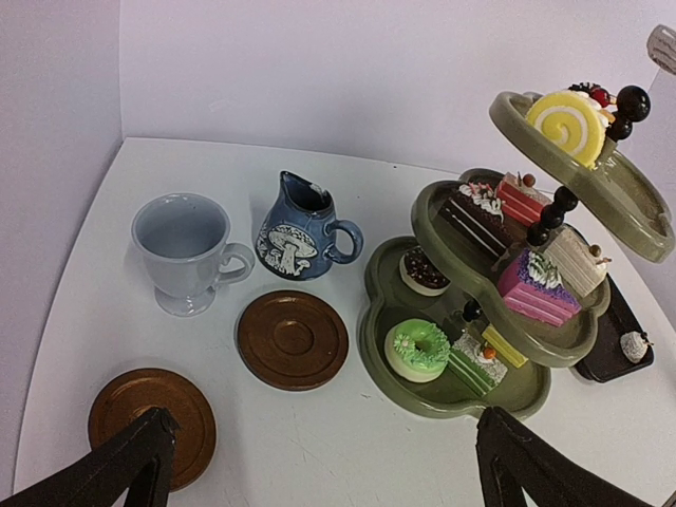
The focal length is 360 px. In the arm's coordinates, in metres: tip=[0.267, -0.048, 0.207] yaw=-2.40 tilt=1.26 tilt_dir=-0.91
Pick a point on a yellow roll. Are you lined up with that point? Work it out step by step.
Yellow roll: pixel (566, 118)
Going straight down, the gripper lands at: (260, 499)
Error right in the picture ≈ 0.160 m
Error up in the picture ≈ 0.185 m
Picture right, in the arm's axes = (cos(yaw), sin(yaw)) = (cos(-2.40), sin(-2.40)) = (-0.737, -0.675)
Picture up, in the arm's axes = (-sin(yaw), cos(yaw)) = (0.675, -0.737)
Move = error right × picture right + error up × picture up = 0.160 × (-0.737, -0.675) + 0.185 × (0.675, -0.737) = (0.007, -0.244) m
Target = tip + move = (0.267, -0.048) + (0.007, -0.244) = (0.274, -0.292) m
Distance to move = √(0.007² + (-0.244)²) = 0.244 m
Lined up (within 0.02 m)? 0.244 ≥ 0.02, so no
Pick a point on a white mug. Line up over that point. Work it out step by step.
White mug: pixel (180, 229)
Going straight down, the gripper lands at: (260, 499)
Error right in the picture ≈ -0.111 m
Error up in the picture ≈ 0.217 m
Picture right, in the arm's axes = (cos(yaw), sin(yaw)) = (cos(-2.40), sin(-2.40)) = (-0.737, -0.675)
Picture up, in the arm's axes = (-sin(yaw), cos(yaw)) = (0.675, -0.737)
Move = error right × picture right + error up × picture up = -0.111 × (-0.737, -0.675) + 0.217 × (0.675, -0.737) = (0.228, -0.085) m
Target = tip + move = (0.267, -0.048) + (0.228, -0.085) = (0.495, -0.133) m
Distance to move = √(0.228² + (-0.085)²) = 0.243 m
Lined up before moving (within 0.02 m)? 0.243 ≥ 0.02, so no
